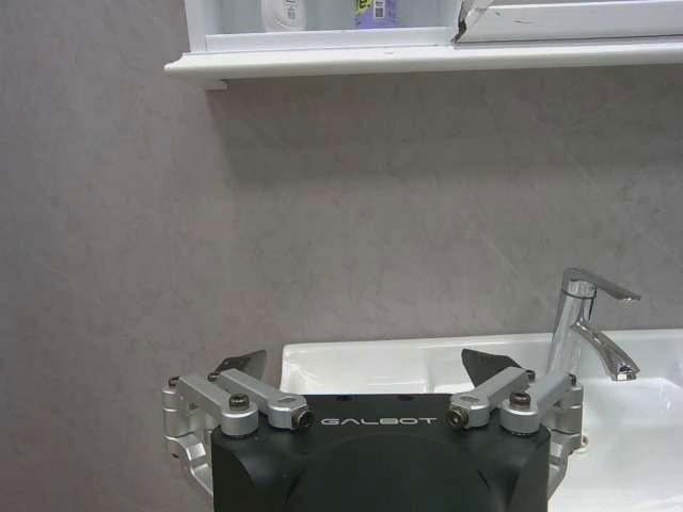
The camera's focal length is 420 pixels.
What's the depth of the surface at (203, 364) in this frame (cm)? About 65.4 centimeters.
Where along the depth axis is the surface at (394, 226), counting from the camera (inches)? About 23.3 inches.
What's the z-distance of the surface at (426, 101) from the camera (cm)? About 54.5 centimeters.
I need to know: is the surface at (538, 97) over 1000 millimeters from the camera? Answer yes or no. No.
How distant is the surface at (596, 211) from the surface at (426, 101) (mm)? About 289 millimeters.
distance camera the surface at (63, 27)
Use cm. About 51.7 centimeters.
